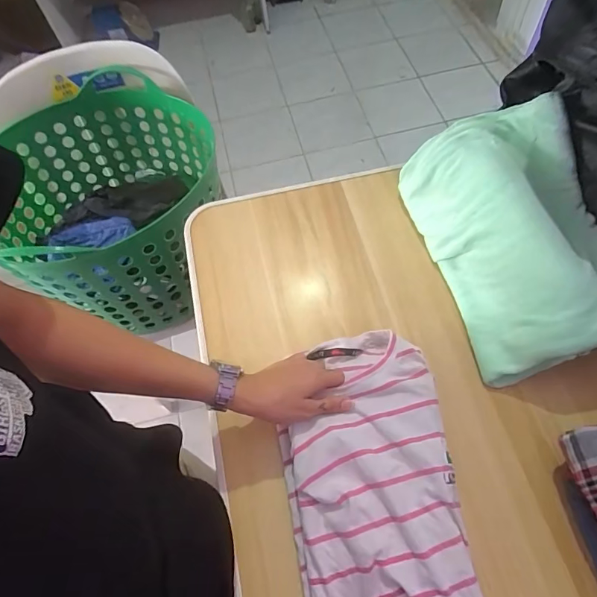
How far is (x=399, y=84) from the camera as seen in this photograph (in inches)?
68.24

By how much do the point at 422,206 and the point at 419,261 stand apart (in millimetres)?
73

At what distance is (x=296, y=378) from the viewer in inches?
17.25

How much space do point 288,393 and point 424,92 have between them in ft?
5.452

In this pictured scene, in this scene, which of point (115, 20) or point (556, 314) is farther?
point (115, 20)

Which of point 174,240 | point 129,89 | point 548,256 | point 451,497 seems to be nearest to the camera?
point 451,497

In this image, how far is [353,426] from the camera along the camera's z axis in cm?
44.2

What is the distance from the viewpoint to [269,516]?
0.448 meters

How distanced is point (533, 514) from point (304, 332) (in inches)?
12.46

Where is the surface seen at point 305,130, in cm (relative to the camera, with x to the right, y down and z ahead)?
(3.2, -66.1, 167.9)

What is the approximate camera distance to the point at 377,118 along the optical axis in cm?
187.0

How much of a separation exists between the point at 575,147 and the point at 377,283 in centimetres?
29.6

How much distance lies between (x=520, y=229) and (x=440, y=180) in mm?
124

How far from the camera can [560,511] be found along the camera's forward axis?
17.08 inches

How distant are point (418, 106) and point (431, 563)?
5.797 feet

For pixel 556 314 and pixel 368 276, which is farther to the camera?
pixel 368 276

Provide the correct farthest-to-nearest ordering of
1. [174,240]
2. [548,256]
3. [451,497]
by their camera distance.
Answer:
[174,240] → [548,256] → [451,497]

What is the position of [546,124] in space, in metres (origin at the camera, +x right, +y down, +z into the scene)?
(0.310, -0.218, 0.520)

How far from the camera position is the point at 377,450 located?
430mm

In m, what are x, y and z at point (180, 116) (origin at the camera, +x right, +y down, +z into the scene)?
(-0.234, -0.364, 0.862)

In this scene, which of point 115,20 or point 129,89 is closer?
point 129,89

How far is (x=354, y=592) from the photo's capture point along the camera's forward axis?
39.5 centimetres

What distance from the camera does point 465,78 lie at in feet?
5.301
